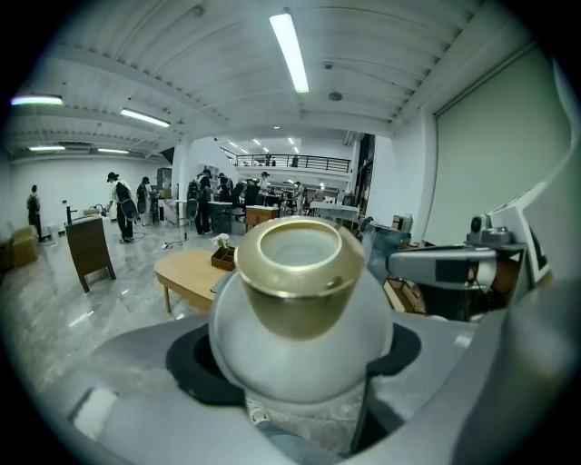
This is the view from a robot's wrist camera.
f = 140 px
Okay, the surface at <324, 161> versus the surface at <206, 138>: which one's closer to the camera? The nearer one is the surface at <206, 138>.
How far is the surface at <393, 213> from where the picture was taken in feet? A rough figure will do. Looks like 7 feet.
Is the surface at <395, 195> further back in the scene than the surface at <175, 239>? no
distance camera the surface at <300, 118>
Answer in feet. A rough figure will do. 7 feet or so.
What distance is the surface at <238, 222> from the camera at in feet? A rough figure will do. The surface at <238, 222> sits about 11 feet away.
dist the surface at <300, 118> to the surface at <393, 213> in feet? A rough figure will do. They're about 8 feet apart.
